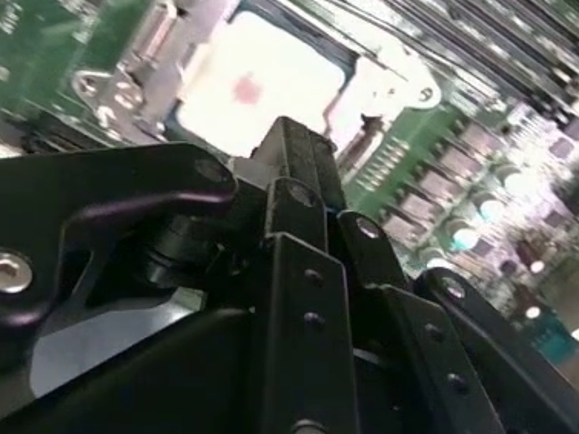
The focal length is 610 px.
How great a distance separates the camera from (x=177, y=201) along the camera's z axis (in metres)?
0.10

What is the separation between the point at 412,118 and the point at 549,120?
0.04 m

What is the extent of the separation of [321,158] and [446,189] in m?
0.08

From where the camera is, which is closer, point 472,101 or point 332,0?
point 332,0

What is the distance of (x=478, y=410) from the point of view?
0.08 metres

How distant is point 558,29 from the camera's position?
19.1cm

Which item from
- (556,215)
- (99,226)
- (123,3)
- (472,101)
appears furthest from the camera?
(556,215)

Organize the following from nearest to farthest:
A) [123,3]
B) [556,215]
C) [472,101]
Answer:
[123,3]
[472,101]
[556,215]

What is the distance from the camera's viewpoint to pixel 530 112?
0.685 ft

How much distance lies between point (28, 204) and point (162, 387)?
31mm

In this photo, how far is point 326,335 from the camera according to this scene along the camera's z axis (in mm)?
83

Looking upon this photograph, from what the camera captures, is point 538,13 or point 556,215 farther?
point 556,215

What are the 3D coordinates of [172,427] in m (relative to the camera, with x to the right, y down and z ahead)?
(-0.013, 0.023, 0.067)

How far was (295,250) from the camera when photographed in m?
0.10

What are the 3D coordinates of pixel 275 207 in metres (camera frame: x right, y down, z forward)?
(-0.003, -0.002, 0.113)

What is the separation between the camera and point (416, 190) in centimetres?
21.8

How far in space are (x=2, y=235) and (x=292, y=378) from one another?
39 mm

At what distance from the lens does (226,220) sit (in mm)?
111

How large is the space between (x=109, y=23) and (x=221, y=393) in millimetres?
143

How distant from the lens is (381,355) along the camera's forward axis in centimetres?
9.7

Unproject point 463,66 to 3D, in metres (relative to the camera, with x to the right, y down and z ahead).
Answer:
(0.056, -0.049, 0.197)

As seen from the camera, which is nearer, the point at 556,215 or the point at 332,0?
the point at 332,0

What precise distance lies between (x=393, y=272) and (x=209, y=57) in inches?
3.90
